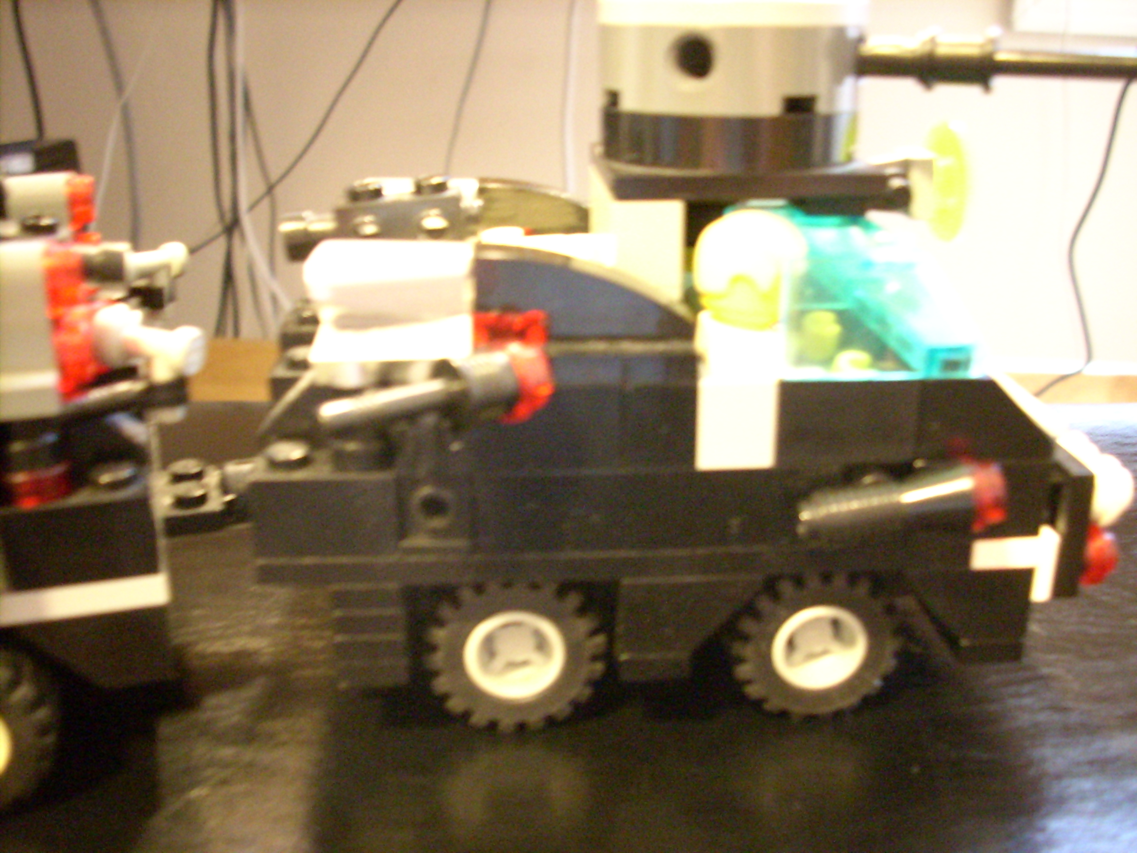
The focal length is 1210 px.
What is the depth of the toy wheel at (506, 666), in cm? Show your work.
Edges: (427, 657), (606, 657)
Real span ≈ 2.2 cm
Span in pixels = 606 - 427 = 179 px
Depth = focal length × real span / span in pixels = 1210 × 2.2 / 179 = 14.9 cm
